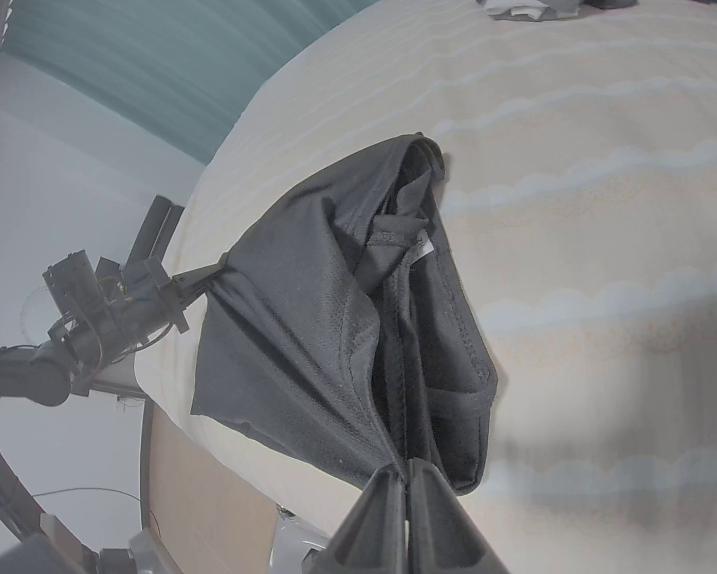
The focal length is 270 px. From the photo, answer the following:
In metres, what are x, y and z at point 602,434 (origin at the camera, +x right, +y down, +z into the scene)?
(0.096, 0.056, 0.068)

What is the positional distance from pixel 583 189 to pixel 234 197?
1.765ft

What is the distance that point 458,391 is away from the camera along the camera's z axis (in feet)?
0.353

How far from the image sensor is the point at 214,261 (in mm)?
424

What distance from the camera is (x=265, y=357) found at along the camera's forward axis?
0.184 metres

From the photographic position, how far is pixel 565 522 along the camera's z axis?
61 mm

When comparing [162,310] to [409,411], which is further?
[162,310]

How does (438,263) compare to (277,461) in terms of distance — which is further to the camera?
(277,461)

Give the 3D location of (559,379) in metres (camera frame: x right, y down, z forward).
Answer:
(0.084, 0.037, 0.088)

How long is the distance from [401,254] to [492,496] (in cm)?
13.2

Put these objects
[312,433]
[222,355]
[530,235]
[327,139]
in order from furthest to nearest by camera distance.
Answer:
[327,139] > [222,355] > [312,433] > [530,235]

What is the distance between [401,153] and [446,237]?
64 mm

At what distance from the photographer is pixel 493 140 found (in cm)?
15.9

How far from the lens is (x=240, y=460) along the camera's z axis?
21.8 centimetres

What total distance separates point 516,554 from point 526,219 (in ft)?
0.545

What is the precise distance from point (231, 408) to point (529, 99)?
34.2 cm

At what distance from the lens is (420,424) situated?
10.4cm

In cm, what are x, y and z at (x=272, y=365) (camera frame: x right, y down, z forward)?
(-6.1, 5.2, 17.7)

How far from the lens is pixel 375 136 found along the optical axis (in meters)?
0.252

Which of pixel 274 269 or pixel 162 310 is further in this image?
pixel 162 310

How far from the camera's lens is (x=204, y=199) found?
0.710 meters

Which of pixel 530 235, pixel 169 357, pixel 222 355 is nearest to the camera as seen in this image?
pixel 530 235

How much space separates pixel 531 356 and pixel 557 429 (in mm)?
34
